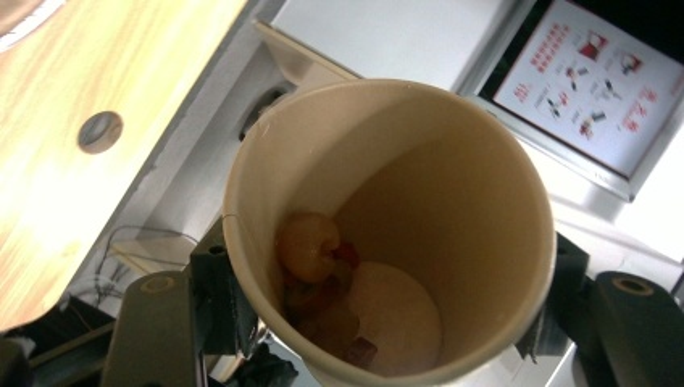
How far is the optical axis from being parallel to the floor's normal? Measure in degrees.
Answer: Approximately 85 deg.
